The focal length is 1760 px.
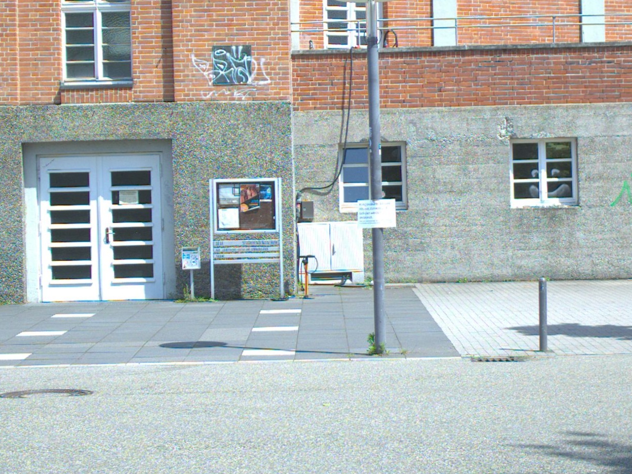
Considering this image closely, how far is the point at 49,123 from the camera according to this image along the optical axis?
90.1ft

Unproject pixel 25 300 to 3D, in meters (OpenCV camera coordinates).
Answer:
(-4.54, 0.99, 27.53)

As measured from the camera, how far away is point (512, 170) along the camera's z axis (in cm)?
3033

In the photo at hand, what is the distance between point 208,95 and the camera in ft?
90.1

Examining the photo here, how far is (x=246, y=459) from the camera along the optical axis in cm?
1042

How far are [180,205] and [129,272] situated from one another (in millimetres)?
1343

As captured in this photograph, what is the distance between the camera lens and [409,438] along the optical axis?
36.9ft

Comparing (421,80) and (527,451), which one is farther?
(421,80)

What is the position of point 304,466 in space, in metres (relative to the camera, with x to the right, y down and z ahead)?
(-0.06, 1.30, 10.03)

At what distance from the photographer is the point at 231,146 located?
27.4 metres

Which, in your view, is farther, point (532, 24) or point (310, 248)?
point (532, 24)

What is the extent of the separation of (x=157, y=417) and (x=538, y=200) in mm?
23625

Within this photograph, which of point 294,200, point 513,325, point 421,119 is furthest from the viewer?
point 421,119

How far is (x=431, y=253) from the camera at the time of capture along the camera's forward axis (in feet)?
99.7

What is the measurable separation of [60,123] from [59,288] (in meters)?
2.61

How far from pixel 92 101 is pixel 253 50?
8.75ft

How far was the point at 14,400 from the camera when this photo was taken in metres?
14.4

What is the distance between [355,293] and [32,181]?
538 cm

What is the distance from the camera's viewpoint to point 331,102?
99.5 feet

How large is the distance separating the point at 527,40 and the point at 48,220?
1053 cm

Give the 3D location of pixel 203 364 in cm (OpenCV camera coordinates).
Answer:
(-117, 132, 1819)

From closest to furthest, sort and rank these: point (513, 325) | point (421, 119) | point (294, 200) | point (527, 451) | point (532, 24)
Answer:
1. point (527, 451)
2. point (513, 325)
3. point (294, 200)
4. point (421, 119)
5. point (532, 24)

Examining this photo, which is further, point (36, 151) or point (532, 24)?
point (532, 24)
